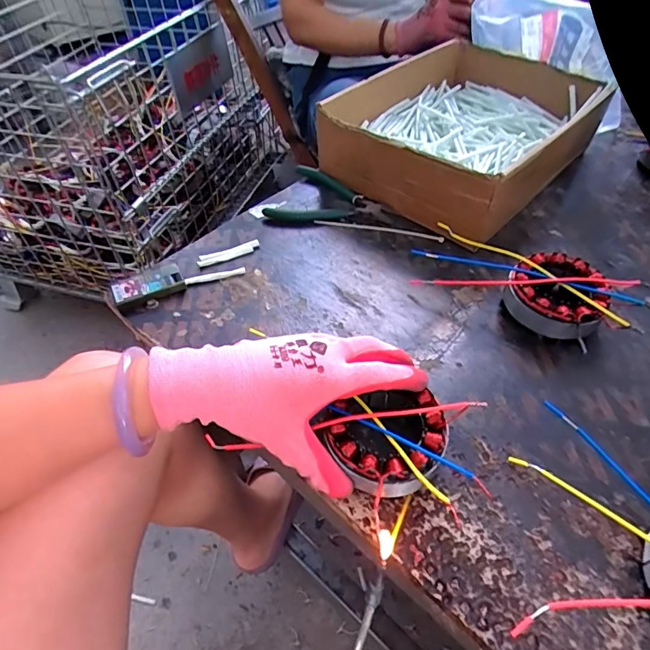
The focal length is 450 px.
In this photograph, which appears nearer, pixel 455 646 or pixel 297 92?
pixel 455 646

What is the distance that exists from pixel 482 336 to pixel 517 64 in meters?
0.474

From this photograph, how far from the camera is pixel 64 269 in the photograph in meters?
1.084

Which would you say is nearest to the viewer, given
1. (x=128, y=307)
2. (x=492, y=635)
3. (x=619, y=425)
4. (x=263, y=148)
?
(x=492, y=635)

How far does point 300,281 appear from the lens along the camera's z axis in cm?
46.1

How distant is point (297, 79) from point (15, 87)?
2.444 feet

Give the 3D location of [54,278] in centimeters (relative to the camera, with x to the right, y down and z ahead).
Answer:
(-68.0, -11.6, 112.1)

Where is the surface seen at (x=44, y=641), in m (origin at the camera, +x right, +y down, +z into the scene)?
(-0.182, 0.205, 0.289)

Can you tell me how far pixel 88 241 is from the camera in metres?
0.988

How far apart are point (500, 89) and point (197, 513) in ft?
2.288

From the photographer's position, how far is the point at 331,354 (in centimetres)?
29.8

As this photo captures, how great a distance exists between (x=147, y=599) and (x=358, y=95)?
857 millimetres

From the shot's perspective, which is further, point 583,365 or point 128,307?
point 128,307

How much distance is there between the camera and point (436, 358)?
1.295 ft

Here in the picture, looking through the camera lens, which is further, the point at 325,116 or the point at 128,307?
the point at 325,116

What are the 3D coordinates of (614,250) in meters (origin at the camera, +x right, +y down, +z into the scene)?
(0.320, -0.082, 0.493)

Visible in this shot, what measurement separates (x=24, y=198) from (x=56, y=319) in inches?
15.18

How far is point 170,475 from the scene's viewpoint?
1.276 ft

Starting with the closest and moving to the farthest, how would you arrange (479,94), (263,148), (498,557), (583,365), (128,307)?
(498,557) → (583,365) → (128,307) → (479,94) → (263,148)

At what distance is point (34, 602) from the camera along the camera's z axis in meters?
0.289

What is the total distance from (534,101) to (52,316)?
1.292m

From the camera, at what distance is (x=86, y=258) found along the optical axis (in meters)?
1.036

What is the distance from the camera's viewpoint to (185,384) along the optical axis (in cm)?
26.5
